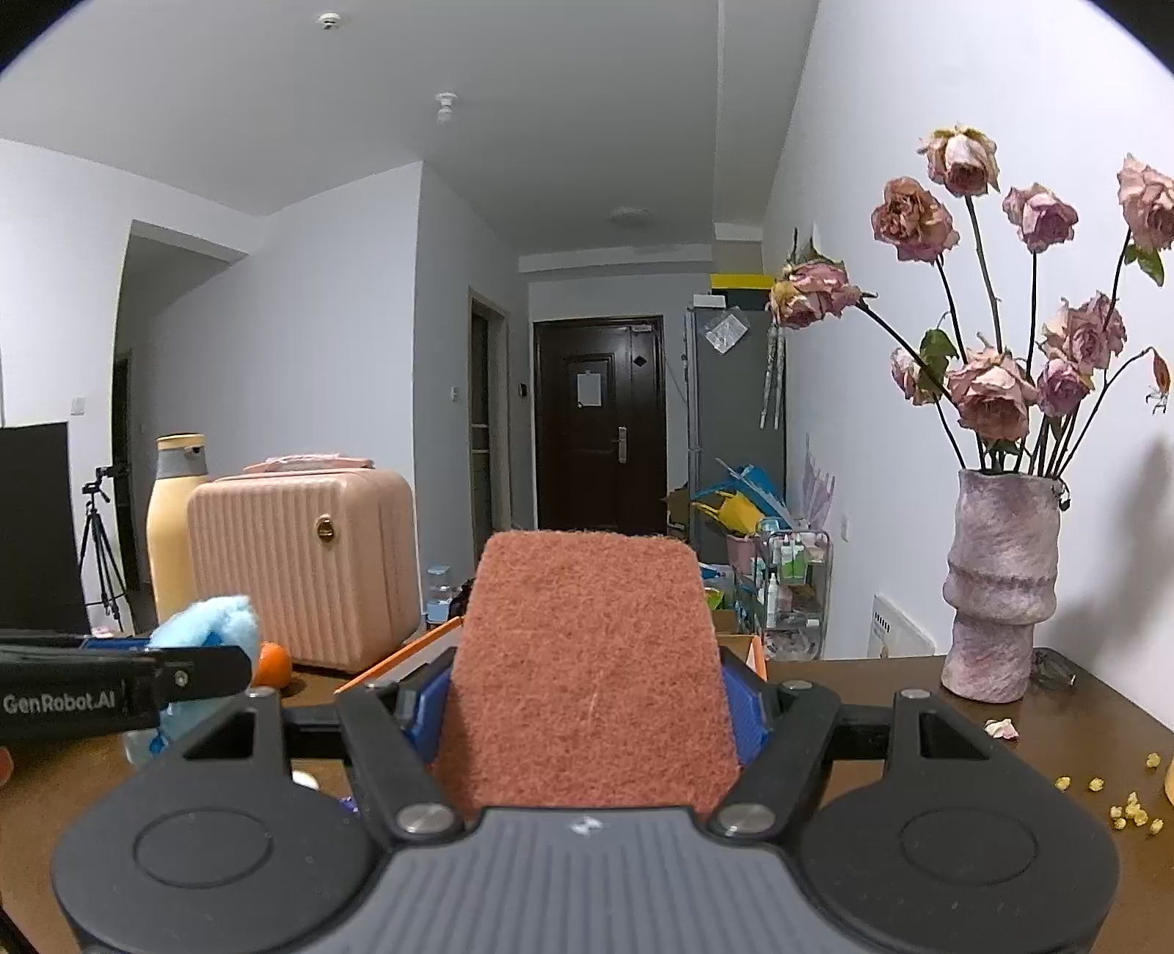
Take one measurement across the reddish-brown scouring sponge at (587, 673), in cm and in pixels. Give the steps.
Real size ≈ 6.2 cm
Opposite edges: (452, 674), (720, 673)
Size in the image = √((720 - 452)² + (674 - 673)²) = 268 px
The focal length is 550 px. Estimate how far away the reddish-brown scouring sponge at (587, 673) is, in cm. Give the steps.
Distance = focal length · real size / size in the image = 550 · 6.2 / 268 = 12.7 cm
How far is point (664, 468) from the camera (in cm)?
478.9
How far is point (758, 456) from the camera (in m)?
2.937
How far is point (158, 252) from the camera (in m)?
2.731
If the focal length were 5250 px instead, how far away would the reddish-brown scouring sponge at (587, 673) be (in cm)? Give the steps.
Distance = focal length · real size / size in the image = 5250 · 6.2 / 268 = 121.5 cm
